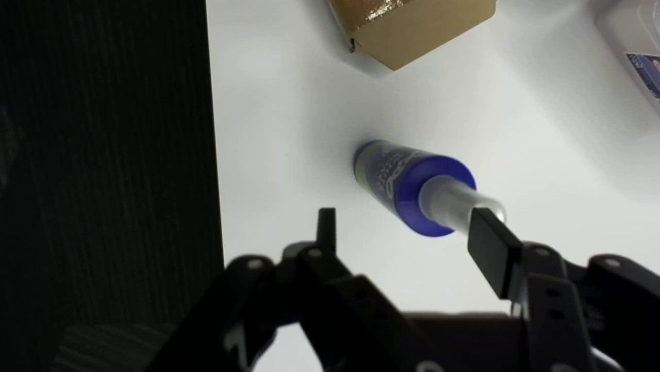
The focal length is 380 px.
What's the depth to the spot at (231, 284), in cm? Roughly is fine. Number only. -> 11
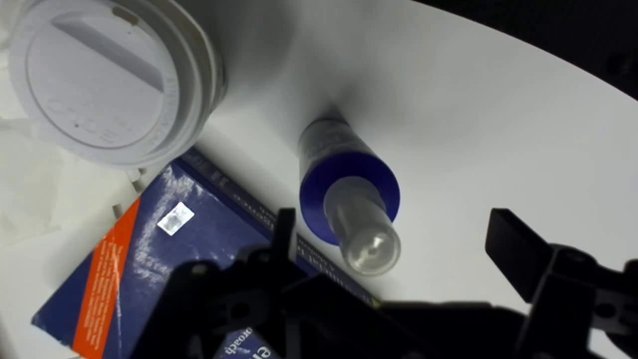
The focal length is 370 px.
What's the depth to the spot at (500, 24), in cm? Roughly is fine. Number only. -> 28
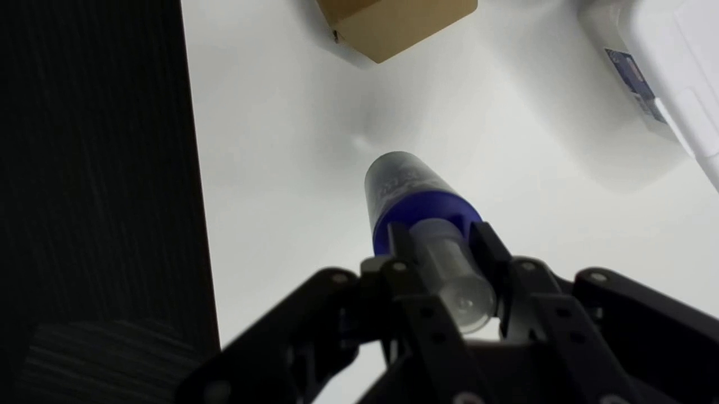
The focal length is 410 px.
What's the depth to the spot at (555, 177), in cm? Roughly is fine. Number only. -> 42
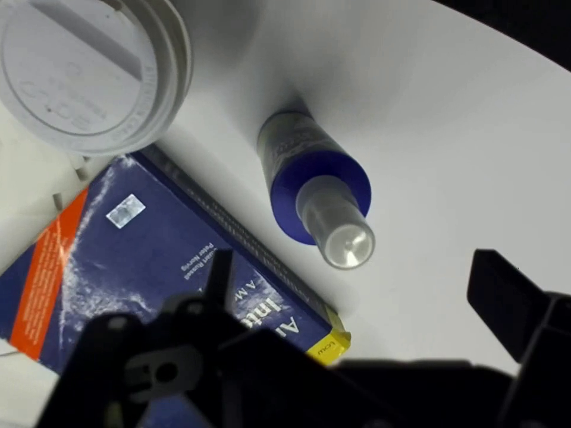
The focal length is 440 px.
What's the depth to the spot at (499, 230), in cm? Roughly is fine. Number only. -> 38
